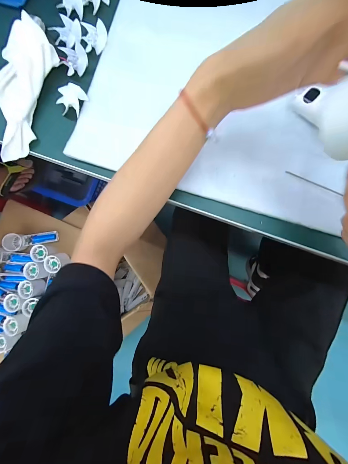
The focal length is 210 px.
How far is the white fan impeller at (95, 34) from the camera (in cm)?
28.5
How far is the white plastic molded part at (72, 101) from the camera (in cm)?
27.8
